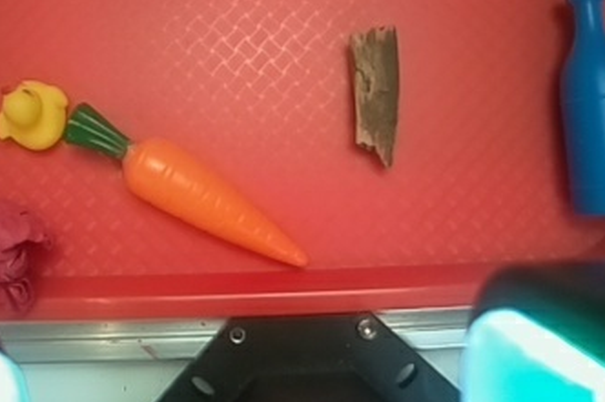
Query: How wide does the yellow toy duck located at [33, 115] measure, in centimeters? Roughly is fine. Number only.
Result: 3
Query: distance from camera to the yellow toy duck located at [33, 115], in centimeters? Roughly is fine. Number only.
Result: 28
